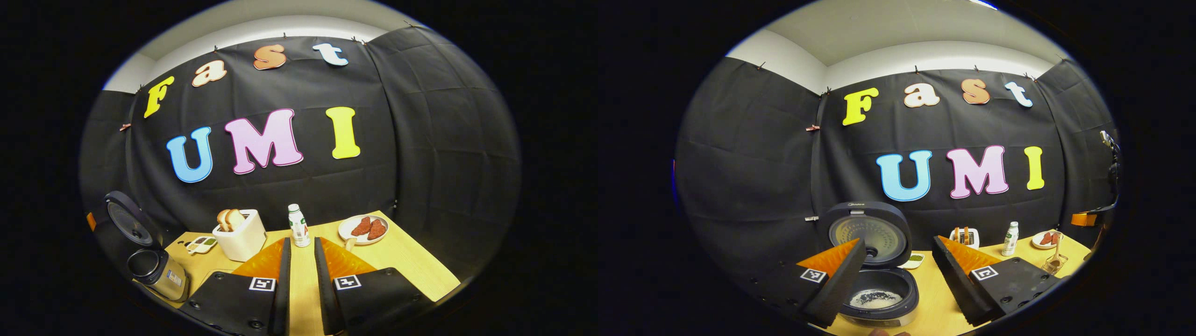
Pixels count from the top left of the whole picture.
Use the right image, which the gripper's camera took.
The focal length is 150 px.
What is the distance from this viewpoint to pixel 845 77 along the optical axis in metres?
1.146

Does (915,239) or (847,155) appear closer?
(915,239)

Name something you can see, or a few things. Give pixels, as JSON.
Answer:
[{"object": "clear chopstick holder", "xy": [1053, 266]}, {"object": "rice cooker", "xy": [882, 312]}]

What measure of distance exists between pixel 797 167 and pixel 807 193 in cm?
21.9

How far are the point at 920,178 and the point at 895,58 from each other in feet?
4.301

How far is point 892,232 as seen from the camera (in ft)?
1.122

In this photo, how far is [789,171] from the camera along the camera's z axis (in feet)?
2.540

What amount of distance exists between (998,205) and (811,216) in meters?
1.190

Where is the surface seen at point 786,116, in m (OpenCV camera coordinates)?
(-0.760, -0.418, 0.764)

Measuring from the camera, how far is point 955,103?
32.62 inches

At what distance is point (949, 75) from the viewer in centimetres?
85.4

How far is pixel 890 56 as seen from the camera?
3.587 feet

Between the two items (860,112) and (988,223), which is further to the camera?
(860,112)

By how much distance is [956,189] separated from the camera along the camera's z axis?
0.790 metres

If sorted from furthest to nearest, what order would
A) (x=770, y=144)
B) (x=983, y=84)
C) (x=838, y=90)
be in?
(x=838, y=90) > (x=983, y=84) > (x=770, y=144)

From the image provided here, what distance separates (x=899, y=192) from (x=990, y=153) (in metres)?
0.600

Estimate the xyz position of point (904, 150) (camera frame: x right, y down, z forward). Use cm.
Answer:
(4.9, -13.3, 88.9)

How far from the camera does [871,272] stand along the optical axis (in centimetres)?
34.1
